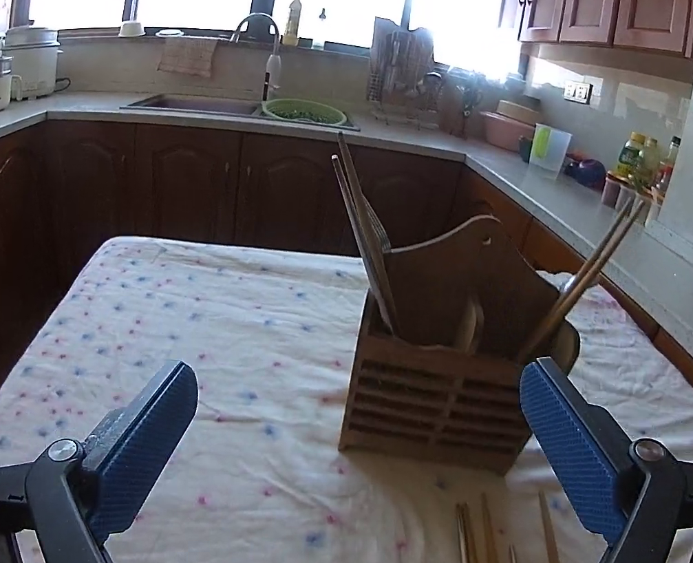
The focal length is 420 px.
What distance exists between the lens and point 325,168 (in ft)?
4.20

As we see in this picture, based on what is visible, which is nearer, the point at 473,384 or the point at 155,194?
the point at 473,384

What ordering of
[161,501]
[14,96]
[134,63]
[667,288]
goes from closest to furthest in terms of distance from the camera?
[161,501], [667,288], [14,96], [134,63]

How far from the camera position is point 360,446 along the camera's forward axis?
31.3 cm

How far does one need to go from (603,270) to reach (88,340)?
2.518ft

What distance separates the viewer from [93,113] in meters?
1.09

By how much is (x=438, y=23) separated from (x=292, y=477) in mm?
2015

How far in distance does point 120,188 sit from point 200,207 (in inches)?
11.33

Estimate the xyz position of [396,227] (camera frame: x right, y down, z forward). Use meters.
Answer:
(0.166, -0.178, 1.397)

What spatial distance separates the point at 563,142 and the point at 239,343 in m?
1.20

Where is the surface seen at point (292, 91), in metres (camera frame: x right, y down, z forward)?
(-0.226, -0.772, 1.604)

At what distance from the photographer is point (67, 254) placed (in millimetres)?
1311

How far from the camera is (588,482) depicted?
7.0cm

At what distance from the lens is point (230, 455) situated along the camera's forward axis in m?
0.29

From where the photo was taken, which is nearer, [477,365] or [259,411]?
[477,365]

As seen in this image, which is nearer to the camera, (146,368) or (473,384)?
(473,384)

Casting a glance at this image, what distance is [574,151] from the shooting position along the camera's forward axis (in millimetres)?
1450

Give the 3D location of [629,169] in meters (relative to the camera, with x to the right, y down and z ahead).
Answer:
(0.891, -0.333, 1.089)

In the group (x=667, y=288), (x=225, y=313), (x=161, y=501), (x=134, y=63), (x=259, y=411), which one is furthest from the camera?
(x=134, y=63)

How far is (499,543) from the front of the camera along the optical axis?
0.25m

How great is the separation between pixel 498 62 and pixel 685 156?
1287 millimetres

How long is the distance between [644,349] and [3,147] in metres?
1.53

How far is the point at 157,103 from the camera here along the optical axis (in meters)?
1.42
